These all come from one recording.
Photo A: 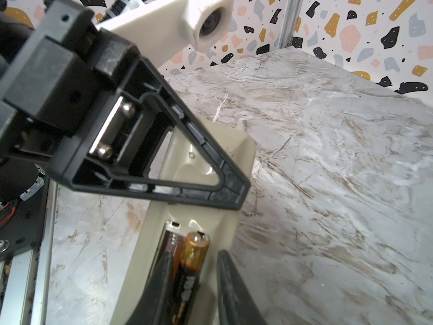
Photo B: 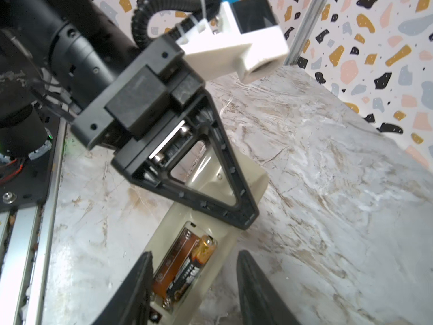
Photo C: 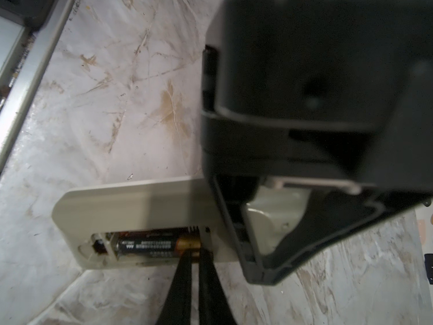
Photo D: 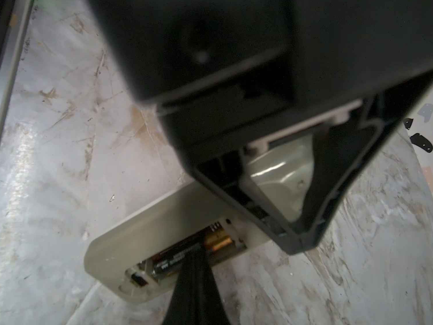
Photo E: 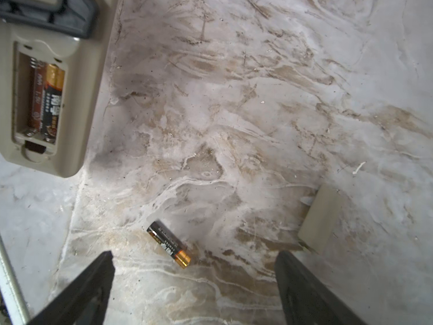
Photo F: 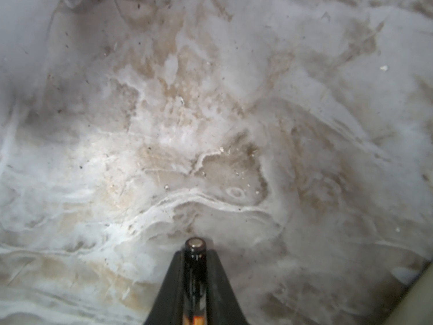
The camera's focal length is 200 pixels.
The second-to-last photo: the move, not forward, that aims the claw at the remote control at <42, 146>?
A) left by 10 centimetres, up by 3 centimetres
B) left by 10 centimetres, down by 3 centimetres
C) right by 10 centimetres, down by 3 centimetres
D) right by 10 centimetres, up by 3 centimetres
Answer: A
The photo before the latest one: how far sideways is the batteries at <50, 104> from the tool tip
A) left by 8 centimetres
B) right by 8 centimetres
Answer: A
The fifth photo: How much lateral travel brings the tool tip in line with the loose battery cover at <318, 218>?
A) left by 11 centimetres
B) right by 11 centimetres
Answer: B
